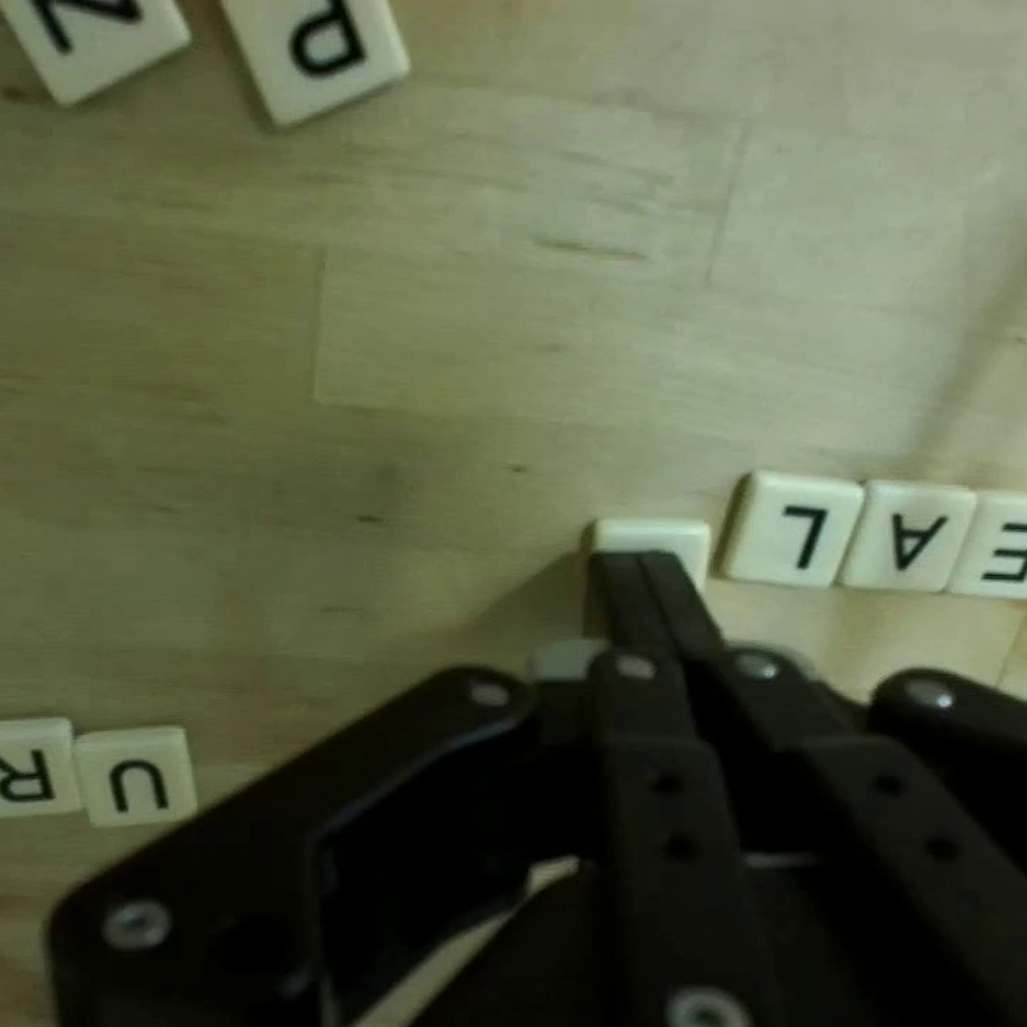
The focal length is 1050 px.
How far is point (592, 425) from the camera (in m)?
0.162
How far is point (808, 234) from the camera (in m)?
0.151
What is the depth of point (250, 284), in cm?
14.7
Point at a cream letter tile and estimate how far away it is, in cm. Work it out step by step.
Position in the image: (655, 534)
Endpoints: (598, 520), (710, 558)
Size in the image = √((710 - 598)² + (558 - 520)²) = 118 px
Real size ≈ 2.0 cm
Depth = focal length × real size / size in the image = 1050 × 2.0 / 118 = 17.8 cm
